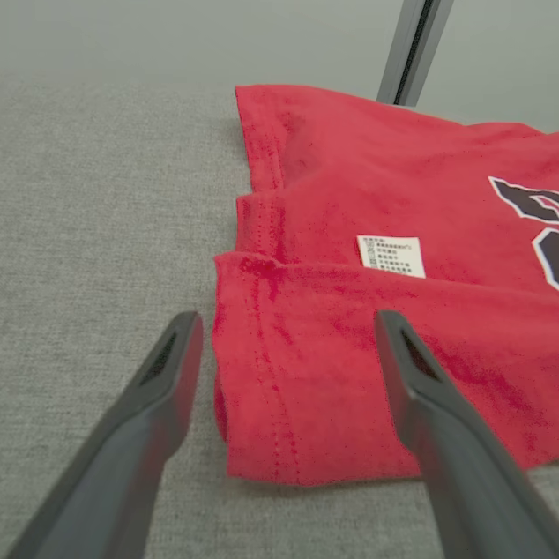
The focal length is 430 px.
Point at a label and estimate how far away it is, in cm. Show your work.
Position in the image: (391, 254)
Edges: (361, 255), (421, 257)
Apparent span = sqrt((421 - 361)^2 + (257 - 255)^2) = 60 px
True span ≈ 2.6 cm
Depth = focal length * true span / apparent span = 430 * 2.6 / 60 = 18.6 cm
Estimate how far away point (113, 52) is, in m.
0.599
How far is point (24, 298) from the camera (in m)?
0.152
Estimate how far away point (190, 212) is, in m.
0.199
